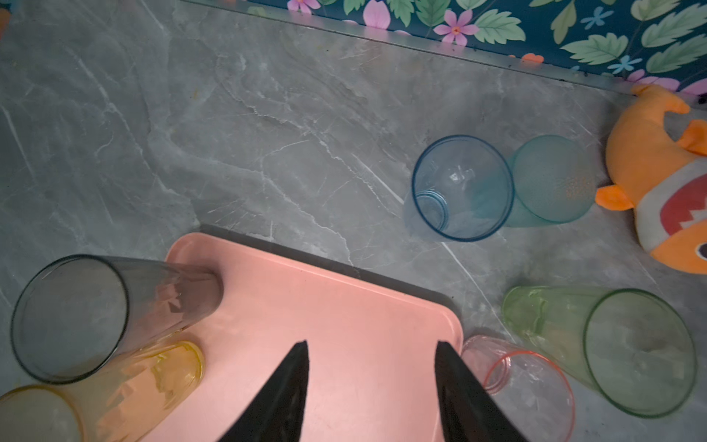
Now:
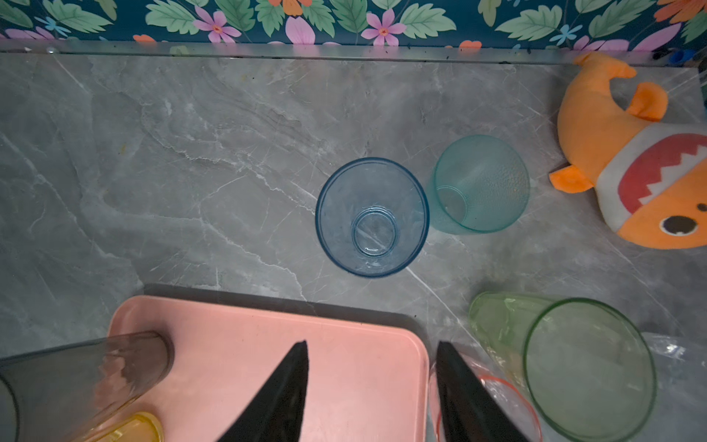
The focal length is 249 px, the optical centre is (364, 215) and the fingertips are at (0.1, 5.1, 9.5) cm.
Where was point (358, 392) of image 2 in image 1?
[391, 357]
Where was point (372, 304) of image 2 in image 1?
[414, 279]
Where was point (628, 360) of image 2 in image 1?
[673, 352]
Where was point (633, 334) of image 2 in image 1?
[681, 331]
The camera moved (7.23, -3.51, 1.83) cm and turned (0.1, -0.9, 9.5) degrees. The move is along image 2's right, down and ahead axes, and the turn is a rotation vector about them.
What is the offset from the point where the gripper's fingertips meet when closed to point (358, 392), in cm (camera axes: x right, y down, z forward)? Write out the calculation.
Same point in image 1: (391, 357)
Lens distortion: small
Without the rotation = (391, 357) rotated by (-0.1, 0.9, -9.5) degrees = (418, 351)
Parallax in x = 418 - 358 = 60 px
Pixels from centre = 418 - 364 = 54 px
Depth = (focal length × move right - pixels from centre × move ahead) / parallax = (249 × 7.23 - 54 × 1.83) / 60 = (1800.27 - 98.82) / 60 = 1701.45 / 60 = 28.4 cm
Right of the camera ≈ -0.7 cm
Down from the camera ≈ 19.0 cm
From the fingertips = (right, down, depth) - fingertips = (-0.7, 19.0, 28.4) - (0.1, 5.1, 9.5) = (-0.8, 13.9, 18.9) cm
Between the fingers? no
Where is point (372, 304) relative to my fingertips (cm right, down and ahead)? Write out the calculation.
Same point in image 1: (414, 279)
Lens distortion: small
Without the rotation = (414, 279) rotated by (-0.1, 0.9, -9.5) degrees = (428, 270)
Parallax in x = 428 - 372 = 56 px
Pixels from centre = 428 - 364 = 64 px
Depth = (focal length × move right - pixels from centre × move ahead) / parallax = (249 × 7.23 - 64 × 1.83) / 56 = (1800.27 - 117.12) / 56 = 1683.15 / 56 = 30.1 cm
Right of the camera ≈ 1.0 cm
Down from the camera ≈ 10.1 cm
From the fingertips = (right, down, depth) - fingertips = (1.0, 10.1, 30.1) - (0.1, 5.1, 9.5) = (0.9, 5.0, 20.6) cm
Between the fingers? no
